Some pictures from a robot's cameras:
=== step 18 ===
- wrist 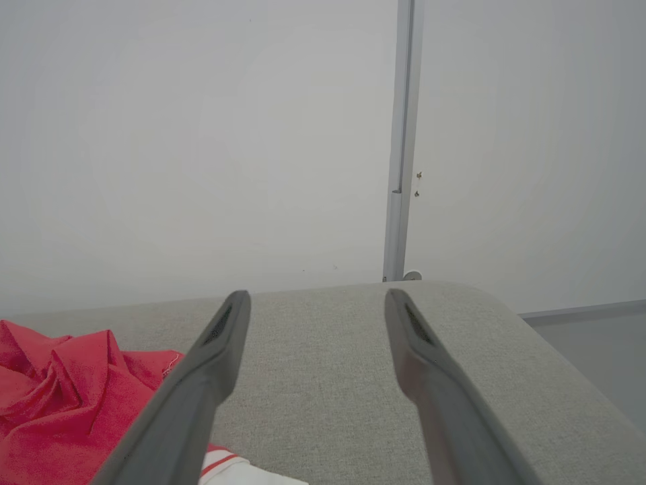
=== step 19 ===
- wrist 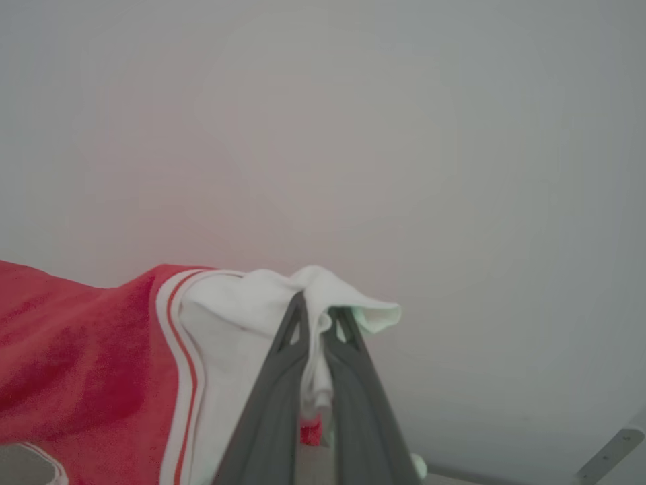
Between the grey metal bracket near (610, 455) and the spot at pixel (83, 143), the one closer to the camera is the spot at pixel (83, 143).
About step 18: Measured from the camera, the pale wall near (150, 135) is 53 cm away.
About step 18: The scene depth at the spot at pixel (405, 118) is 66 cm.
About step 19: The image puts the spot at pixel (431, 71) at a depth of 25 cm.
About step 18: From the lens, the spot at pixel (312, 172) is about 61 cm away.
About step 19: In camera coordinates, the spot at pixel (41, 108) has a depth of 29 cm.
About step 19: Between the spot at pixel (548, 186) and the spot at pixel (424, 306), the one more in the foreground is the spot at pixel (548, 186).
